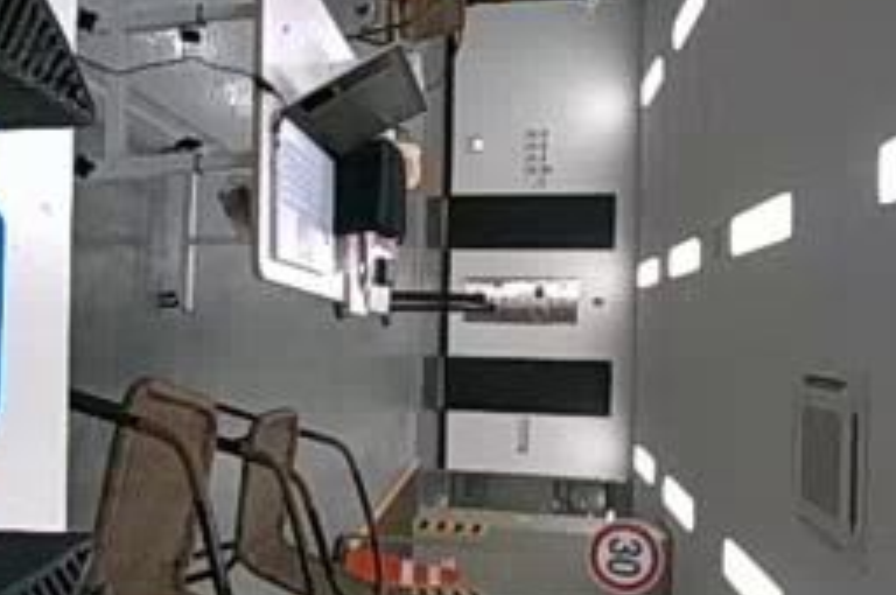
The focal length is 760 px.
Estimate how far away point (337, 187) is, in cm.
159.8
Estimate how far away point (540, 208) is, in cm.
908.2
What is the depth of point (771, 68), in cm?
495.2
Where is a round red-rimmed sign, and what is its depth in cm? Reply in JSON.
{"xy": [628, 547], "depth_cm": 468.2}
